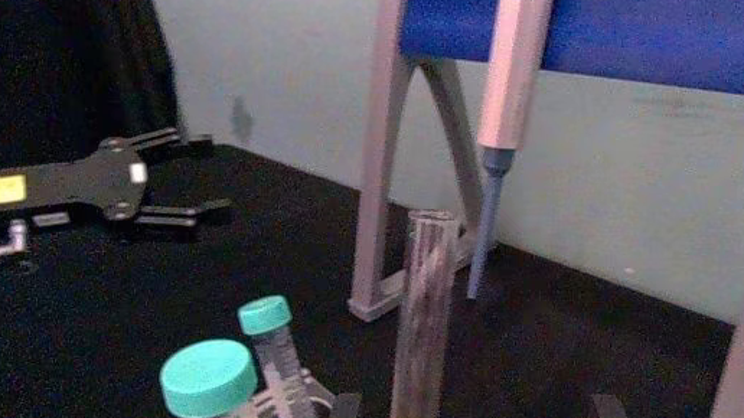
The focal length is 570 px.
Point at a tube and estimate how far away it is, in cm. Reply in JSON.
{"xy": [423, 348], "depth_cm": 20.6}
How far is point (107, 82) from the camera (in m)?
0.91
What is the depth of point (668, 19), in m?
0.27
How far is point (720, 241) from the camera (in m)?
0.42
